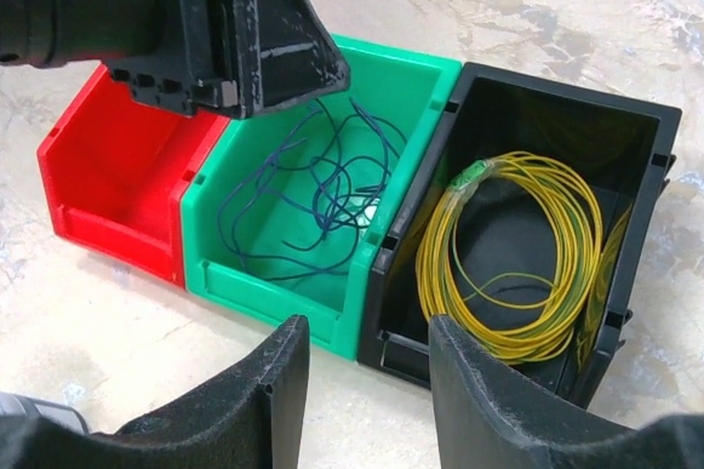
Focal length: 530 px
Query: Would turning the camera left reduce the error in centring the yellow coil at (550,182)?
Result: no
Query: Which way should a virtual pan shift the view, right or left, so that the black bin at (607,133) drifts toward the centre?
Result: right
